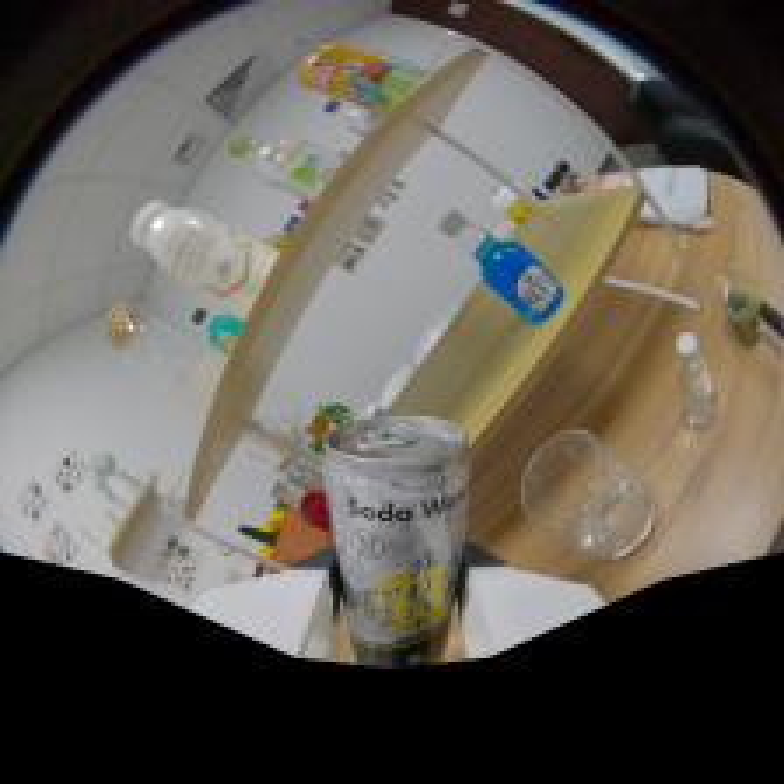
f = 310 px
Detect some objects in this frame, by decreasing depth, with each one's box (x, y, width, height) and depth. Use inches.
1. wooden shelf: [388, 189, 252, 266]; 9.8 in
2. clear drinking glass: [522, 430, 132, 130]; 7.7 in
3. small clear bottle: [105, 301, 119, 112]; 7.2 in
4. blue liquid bottle: [438, 210, 126, 112]; 7.0 in
5. wooden shelf: [186, 49, 300, 473]; 6.7 in
6. white plastic bottle: [130, 200, 146, 118]; 6.0 in
7. white plastic bottle: [231, 136, 112, 67]; 5.7 in

